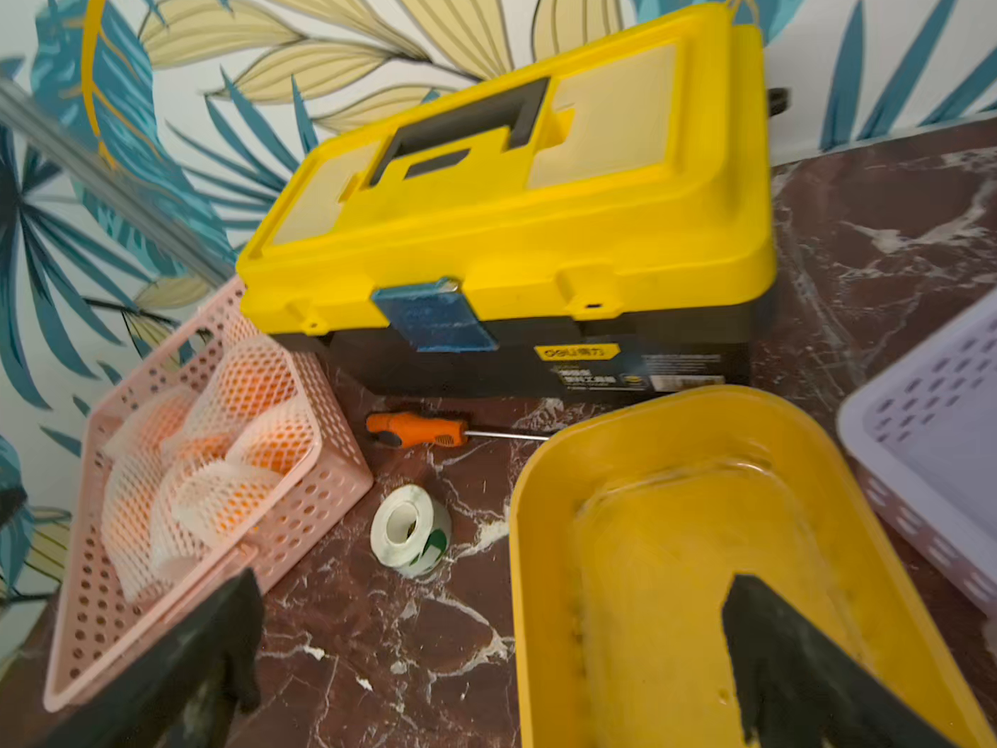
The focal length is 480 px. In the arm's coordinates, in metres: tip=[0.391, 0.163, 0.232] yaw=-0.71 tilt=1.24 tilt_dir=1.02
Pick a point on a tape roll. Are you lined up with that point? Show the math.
Tape roll: pixel (412, 524)
Where the gripper would land if lowered straight down: (674, 722)
Gap right in the picture: about -0.159 m
Gap up in the picture: about 0.114 m
Picture right, in the arm's axes = (cos(yaw), sin(yaw)) = (cos(-0.71), sin(-0.71)) = (0.758, -0.652)
Picture up, in the arm's axes = (-sin(yaw), cos(yaw)) = (0.652, 0.758)
Move = gap right * picture right + gap up * picture up = -0.159 * (0.758, -0.652) + 0.114 * (0.652, 0.758) = (-0.046, 0.190) m
New position = tip + move = (0.391, 0.163) + (-0.046, 0.190) = (0.345, 0.353) m
Length of the move = sqrt((-0.046)^2 + 0.190^2) = 0.195 m
Lined up (within 0.02 m)? 0.195 >= 0.02, so no
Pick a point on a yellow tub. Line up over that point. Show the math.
Yellow tub: pixel (700, 486)
Where the gripper would land if lowered straight down: (674, 722)
Gap right in the picture: about 0.043 m
Gap up in the picture: about 0.106 m
Picture right, in the arm's axes = (cos(yaw), sin(yaw)) = (cos(-0.71), sin(-0.71)) = (0.758, -0.652)
Picture up, in the arm's axes = (-sin(yaw), cos(yaw)) = (0.652, 0.758)
Move = gap right * picture right + gap up * picture up = 0.043 * (0.758, -0.652) + 0.106 * (0.652, 0.758) = (0.102, 0.052) m
New position = tip + move = (0.391, 0.163) + (0.102, 0.052) = (0.493, 0.215) m
Length of the move = sqrt(0.102^2 + 0.052^2) = 0.114 m
Lined up before moving (within 0.02 m)? 0.114 >= 0.02, so no
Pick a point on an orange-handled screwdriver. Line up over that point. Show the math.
Orange-handled screwdriver: pixel (398, 430)
Where the gripper would land if lowered straight down: (674, 722)
Gap right in the picture: about -0.175 m
Gap up in the picture: about 0.186 m
Picture right, in the arm's axes = (cos(yaw), sin(yaw)) = (cos(-0.71), sin(-0.71)) = (0.758, -0.652)
Picture up, in the arm's axes = (-sin(yaw), cos(yaw)) = (0.652, 0.758)
Move = gap right * picture right + gap up * picture up = -0.175 * (0.758, -0.652) + 0.186 * (0.652, 0.758) = (-0.011, 0.255) m
New position = tip + move = (0.391, 0.163) + (-0.011, 0.255) = (0.380, 0.418) m
Length of the move = sqrt((-0.011)^2 + 0.255^2) = 0.255 m
Lined up before moving (within 0.02 m)? 0.255 >= 0.02, so no
